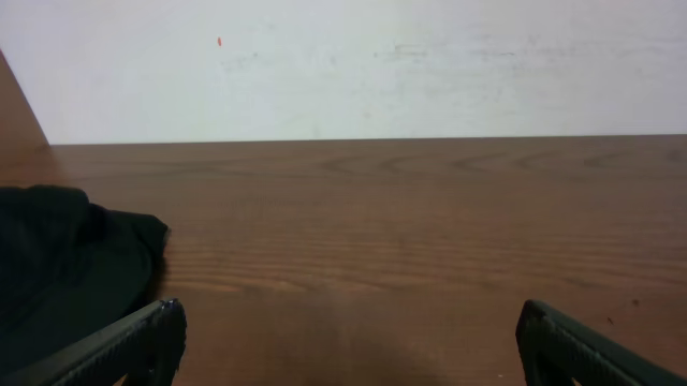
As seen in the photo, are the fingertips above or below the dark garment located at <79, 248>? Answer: Below.
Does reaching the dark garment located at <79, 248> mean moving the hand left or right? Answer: Left.
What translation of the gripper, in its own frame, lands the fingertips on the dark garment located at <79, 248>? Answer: 23.7 cm to the left, 10.6 cm down, 18.3 cm forward.
